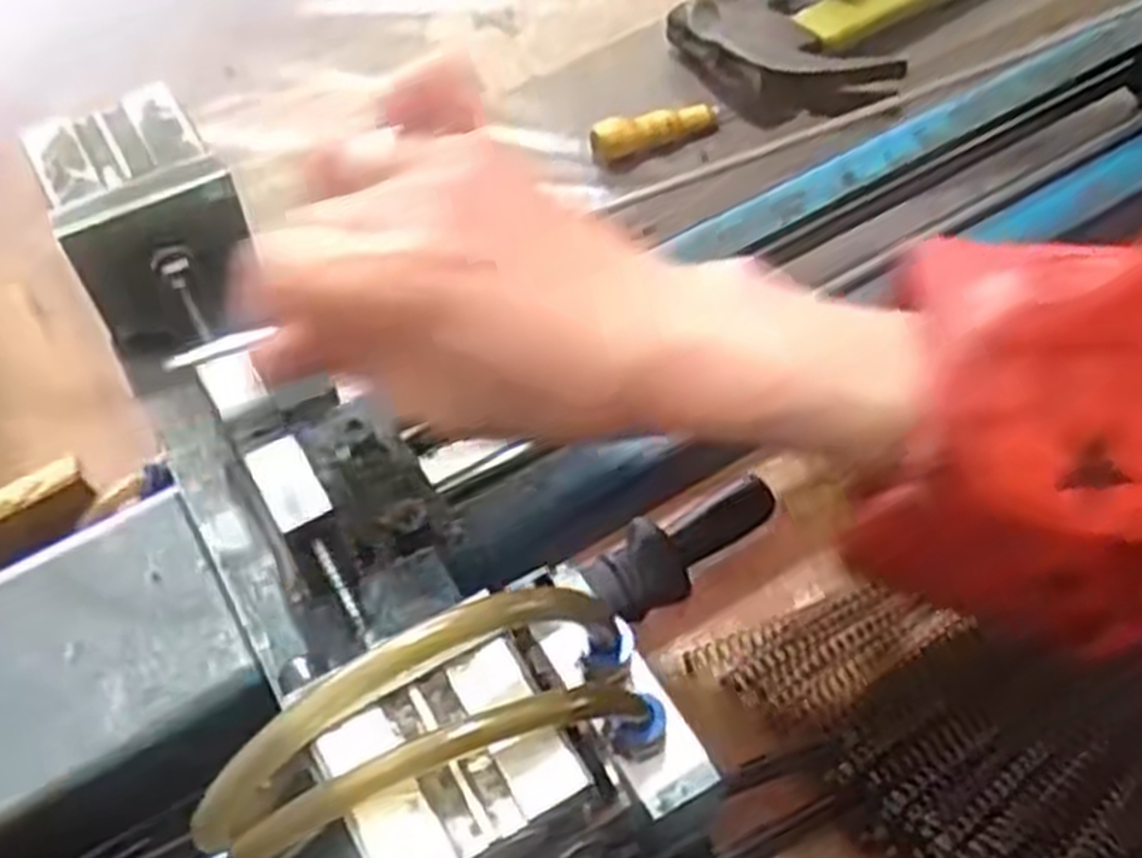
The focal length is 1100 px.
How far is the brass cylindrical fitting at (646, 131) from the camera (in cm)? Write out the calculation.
Edge pixels: (590, 147), (717, 108)
Physical span: about 7.0 cm
Apparent span = sqrt((717 - 590)^2 + (147 - 108)^2) = 133 px
Distance from the camera = focal length * physical span / apparent span = 1100 * 7.0 / 133 = 57.9 cm
